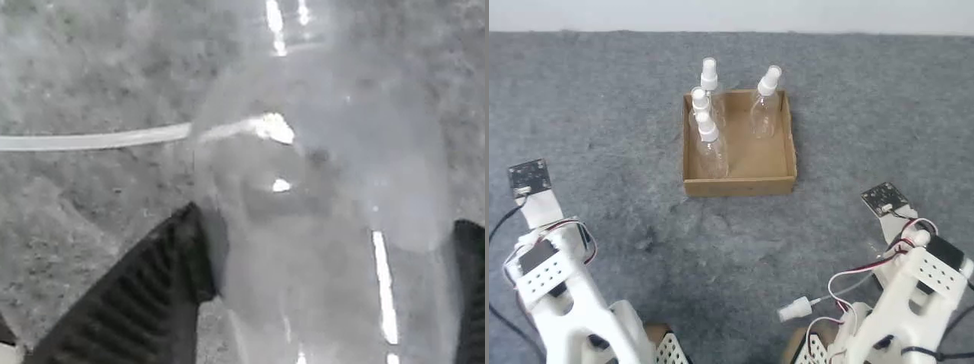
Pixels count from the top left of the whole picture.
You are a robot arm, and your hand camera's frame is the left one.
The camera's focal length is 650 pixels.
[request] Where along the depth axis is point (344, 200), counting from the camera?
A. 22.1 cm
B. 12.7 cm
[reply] B. 12.7 cm
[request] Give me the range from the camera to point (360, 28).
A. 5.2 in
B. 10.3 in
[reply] A. 5.2 in
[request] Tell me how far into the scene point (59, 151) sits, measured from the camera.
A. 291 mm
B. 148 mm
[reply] B. 148 mm
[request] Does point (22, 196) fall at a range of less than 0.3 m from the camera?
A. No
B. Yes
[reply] B. Yes
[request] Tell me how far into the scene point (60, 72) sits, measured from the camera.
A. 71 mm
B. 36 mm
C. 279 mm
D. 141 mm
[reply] D. 141 mm
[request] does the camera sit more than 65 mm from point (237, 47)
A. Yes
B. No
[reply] A. Yes
